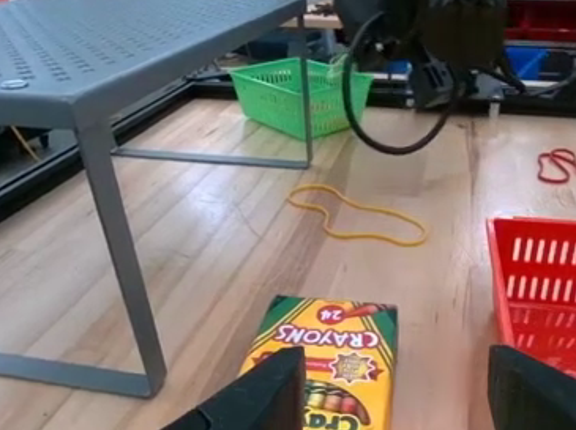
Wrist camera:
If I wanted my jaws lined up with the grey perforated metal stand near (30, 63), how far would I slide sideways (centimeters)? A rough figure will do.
left by 15 centimeters

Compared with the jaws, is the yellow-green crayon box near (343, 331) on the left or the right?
left

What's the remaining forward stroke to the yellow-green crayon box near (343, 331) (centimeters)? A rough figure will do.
15 centimeters

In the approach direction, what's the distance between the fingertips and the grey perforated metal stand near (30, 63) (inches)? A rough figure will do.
6 inches

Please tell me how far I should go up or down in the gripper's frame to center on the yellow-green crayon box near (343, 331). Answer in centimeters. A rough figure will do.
down by 6 centimeters

